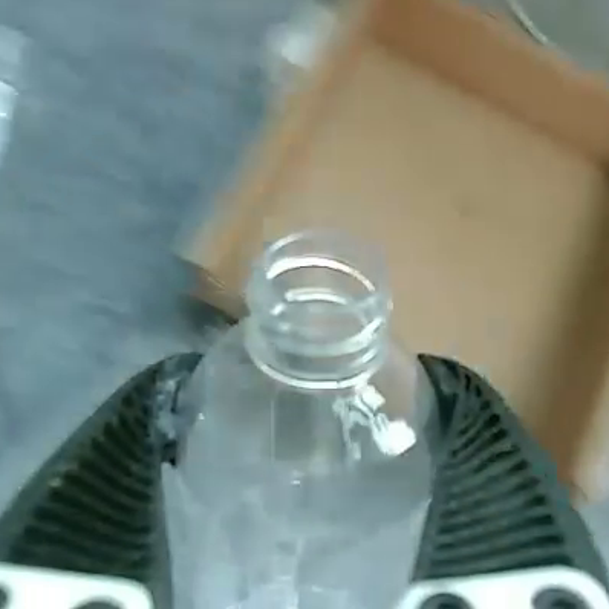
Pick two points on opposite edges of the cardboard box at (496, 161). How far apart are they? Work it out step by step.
Real size ≈ 13.4 cm
Endpoints: (405, 341), (551, 55)
Size in pixels = √((551 − 405)² + (341 − 55)²) = 321 px
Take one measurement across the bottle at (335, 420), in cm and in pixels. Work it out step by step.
Real size ≈ 3.8 cm
Endpoints: (190, 420), (436, 420)
Size in pixels = 436 − 190 = 246 px
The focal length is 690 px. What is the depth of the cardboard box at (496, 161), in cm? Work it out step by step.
Depth = focal length × real size ÷ size in pixels = 690 × 13.4 ÷ 321 = 28.8 cm
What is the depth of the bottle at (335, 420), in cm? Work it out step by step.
Depth = focal length × real size ÷ size in pixels = 690 × 3.8 ÷ 246 = 10.7 cm
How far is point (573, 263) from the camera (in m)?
0.302
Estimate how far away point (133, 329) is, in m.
0.273
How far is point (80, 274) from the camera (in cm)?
27.7
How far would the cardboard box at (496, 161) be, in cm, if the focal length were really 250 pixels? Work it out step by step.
Depth = focal length × real size ÷ size in pixels = 250 × 13.4 ÷ 321 = 10.4 cm
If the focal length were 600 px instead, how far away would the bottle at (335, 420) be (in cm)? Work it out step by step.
Depth = focal length × real size ÷ size in pixels = 600 × 3.8 ÷ 246 = 9.3 cm
